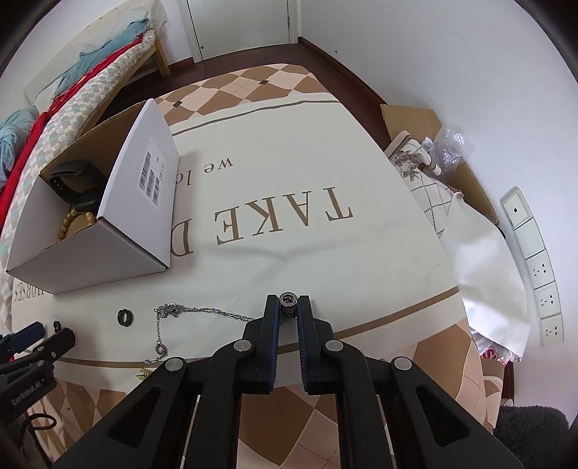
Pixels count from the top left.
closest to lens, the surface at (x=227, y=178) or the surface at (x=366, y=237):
The surface at (x=366, y=237).
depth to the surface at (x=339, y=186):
0.164 meters.
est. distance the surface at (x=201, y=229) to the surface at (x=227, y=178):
0.049 meters.
